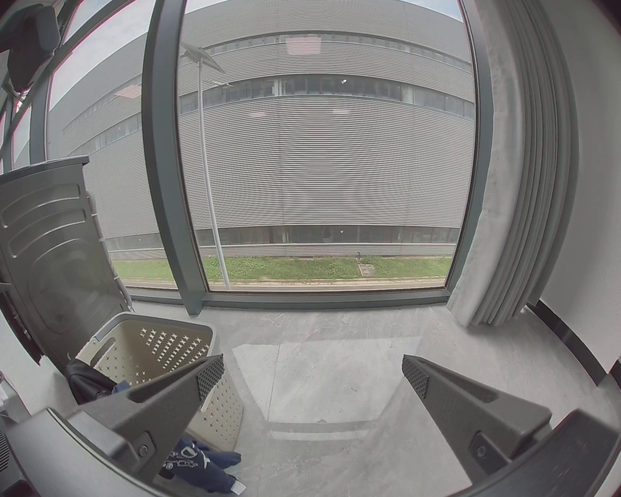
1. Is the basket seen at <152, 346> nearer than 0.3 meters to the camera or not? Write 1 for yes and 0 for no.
0
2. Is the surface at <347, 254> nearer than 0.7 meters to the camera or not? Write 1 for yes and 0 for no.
0
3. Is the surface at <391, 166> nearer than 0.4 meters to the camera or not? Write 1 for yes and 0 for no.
0
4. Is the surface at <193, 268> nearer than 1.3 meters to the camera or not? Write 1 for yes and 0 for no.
1
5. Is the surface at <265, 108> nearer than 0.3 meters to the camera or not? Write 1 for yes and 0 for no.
0
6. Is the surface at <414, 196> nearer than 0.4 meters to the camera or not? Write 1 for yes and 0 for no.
0
